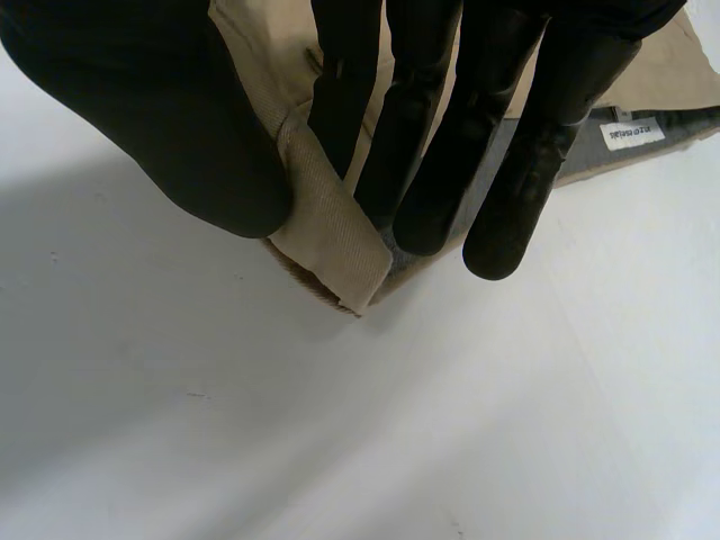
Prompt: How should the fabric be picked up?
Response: Pinch the folded corner gently between the thumb and fingers, then lift slowly so it doesn't slip.

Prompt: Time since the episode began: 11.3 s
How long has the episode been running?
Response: The episode has been running for 11.3 s.

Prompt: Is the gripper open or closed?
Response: Partly open

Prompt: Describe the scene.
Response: A black robotic hand reaches down from the top of the view over a white surface. Beneath its fingers is a piece of tan fabric with a folded corner and a dark grey inner side. A small white label with dark print is visible on the right.

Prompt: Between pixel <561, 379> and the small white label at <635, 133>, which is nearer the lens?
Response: pixel <561, 379>

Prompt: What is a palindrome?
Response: A palindrome is a word or phrase that reads the same forwards and backwards, such as "level".

